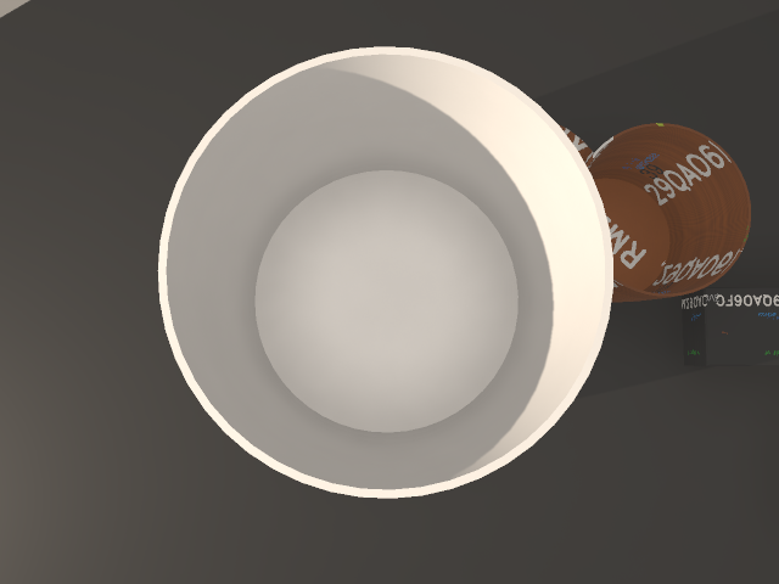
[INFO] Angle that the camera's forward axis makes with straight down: 6 deg
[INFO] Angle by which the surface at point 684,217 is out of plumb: 4 deg
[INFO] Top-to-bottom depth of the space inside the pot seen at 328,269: 13.1 centimetres
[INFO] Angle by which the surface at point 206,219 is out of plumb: 1 deg
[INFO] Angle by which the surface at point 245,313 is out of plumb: 4 deg
